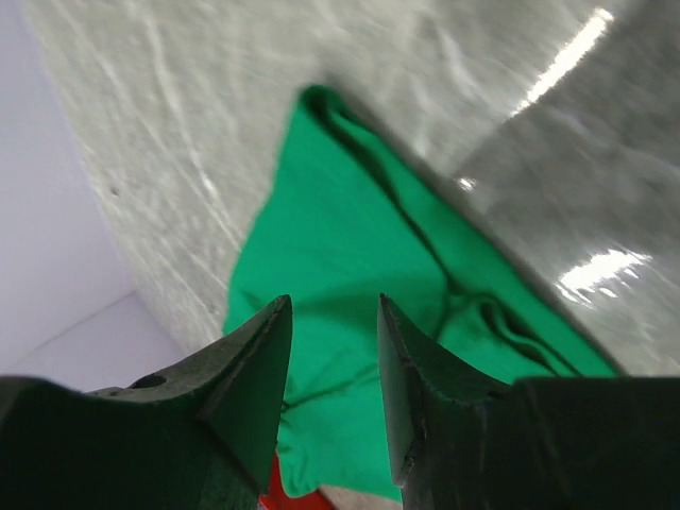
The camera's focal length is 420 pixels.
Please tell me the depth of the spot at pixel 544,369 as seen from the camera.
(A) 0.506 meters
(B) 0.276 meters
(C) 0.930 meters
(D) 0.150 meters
(D)
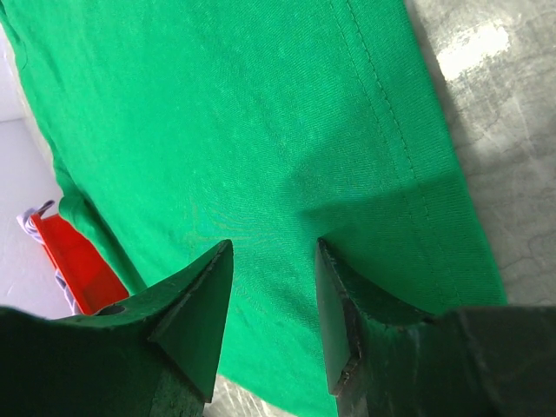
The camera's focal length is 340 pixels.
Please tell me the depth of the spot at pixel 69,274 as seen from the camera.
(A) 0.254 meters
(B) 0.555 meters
(B)
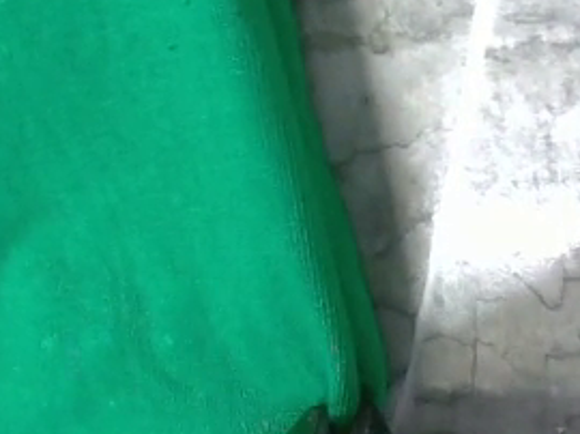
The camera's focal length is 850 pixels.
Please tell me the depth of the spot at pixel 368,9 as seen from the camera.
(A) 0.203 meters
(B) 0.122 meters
(B)
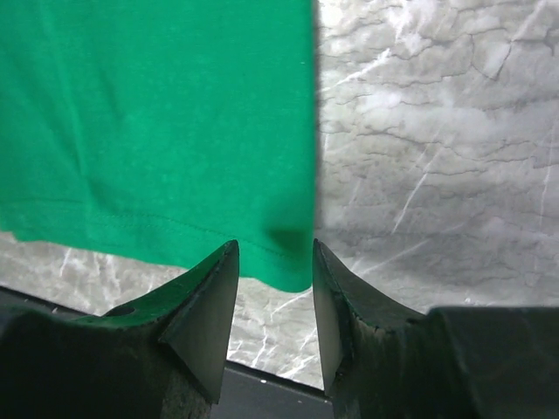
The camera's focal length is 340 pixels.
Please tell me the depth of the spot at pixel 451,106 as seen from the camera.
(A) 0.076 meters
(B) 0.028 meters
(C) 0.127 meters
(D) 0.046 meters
(C)
